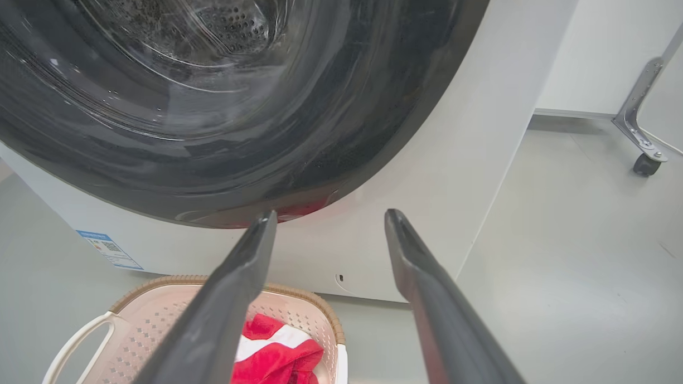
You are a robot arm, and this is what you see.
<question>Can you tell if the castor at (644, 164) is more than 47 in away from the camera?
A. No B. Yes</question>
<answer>A. No</answer>
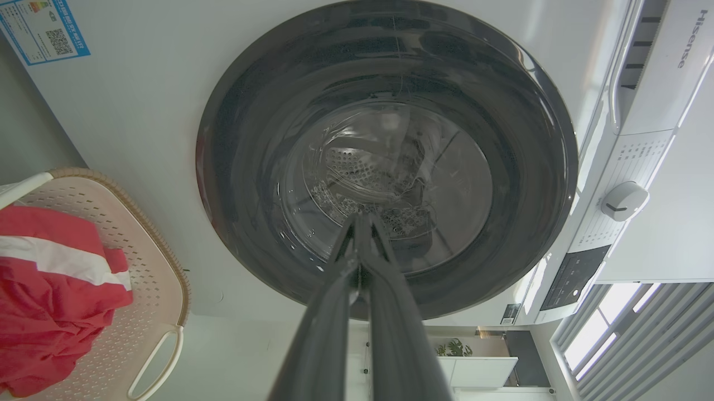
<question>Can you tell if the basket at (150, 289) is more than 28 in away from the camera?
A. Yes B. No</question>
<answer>B. No</answer>
